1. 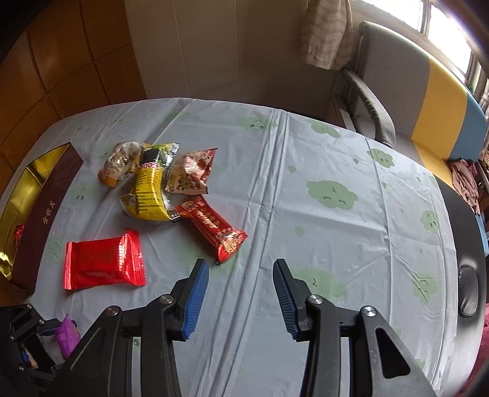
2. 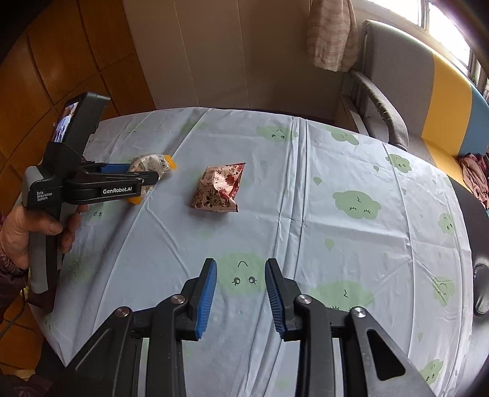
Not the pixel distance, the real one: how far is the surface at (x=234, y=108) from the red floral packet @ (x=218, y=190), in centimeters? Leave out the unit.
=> 124.1
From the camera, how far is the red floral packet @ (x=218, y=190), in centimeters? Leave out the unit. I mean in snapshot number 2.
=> 19.8
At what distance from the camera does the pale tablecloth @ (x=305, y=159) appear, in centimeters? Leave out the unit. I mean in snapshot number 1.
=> 24.3
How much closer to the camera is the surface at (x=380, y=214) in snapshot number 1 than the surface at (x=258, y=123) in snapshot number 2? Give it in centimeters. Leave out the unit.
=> 10.0
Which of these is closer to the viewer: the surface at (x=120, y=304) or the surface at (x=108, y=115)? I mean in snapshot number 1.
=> surface at (x=120, y=304)
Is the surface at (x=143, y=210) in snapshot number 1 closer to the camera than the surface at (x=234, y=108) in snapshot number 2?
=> yes
